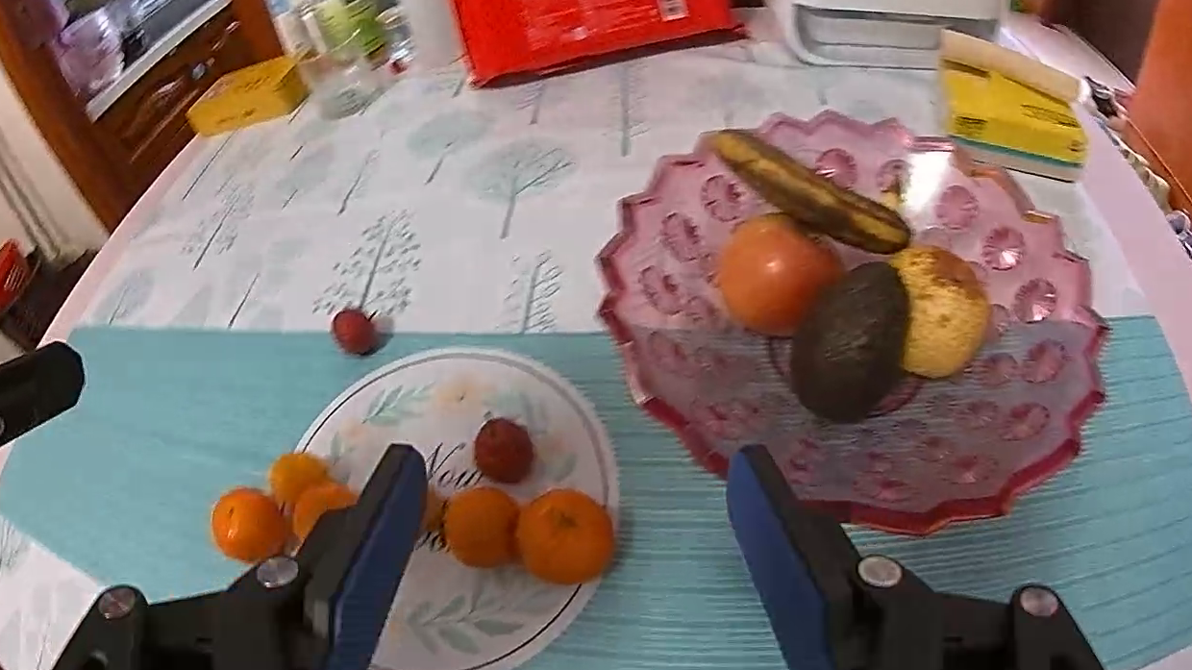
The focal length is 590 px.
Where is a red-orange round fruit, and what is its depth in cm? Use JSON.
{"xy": [779, 274], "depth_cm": 28.6}
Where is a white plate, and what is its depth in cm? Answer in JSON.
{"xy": [479, 639], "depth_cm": 24.3}
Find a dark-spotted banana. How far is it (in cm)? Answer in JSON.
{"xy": [810, 194], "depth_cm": 28.1}
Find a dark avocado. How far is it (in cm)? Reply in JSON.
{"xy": [851, 343], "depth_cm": 24.5}
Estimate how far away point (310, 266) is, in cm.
44.6
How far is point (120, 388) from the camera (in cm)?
39.4
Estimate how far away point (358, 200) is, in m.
0.49
